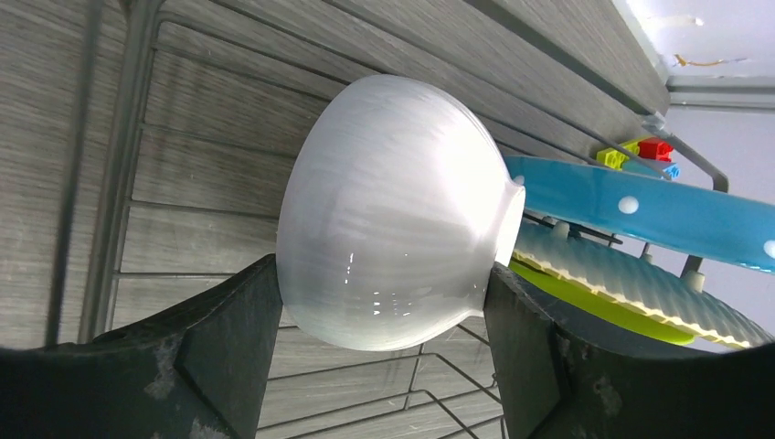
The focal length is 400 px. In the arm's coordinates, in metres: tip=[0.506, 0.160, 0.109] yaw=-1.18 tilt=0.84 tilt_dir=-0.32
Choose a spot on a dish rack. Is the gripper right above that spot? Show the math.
Dish rack: pixel (149, 18)
Going straight down, the gripper lands at: (381, 265)
Error right in the picture ≈ -0.055 m
Error up in the picture ≈ 0.092 m
Picture right, in the arm's axes = (cos(yaw), sin(yaw)) = (cos(-1.18), sin(-1.18)) = (0.381, -0.925)
Picture up, in the arm's axes = (-sin(yaw), cos(yaw)) = (0.925, 0.381)
Move = error right × picture right + error up × picture up = -0.055 × (0.381, -0.925) + 0.092 × (0.925, 0.381) = (0.064, 0.086) m
Goal = tip + move = (0.506, 0.160) + (0.064, 0.086) = (0.570, 0.246) m
Distance to move = √(0.064² + 0.086²) = 0.107 m
Lined up (within 0.02 m)? 0.107 ≥ 0.02, so no
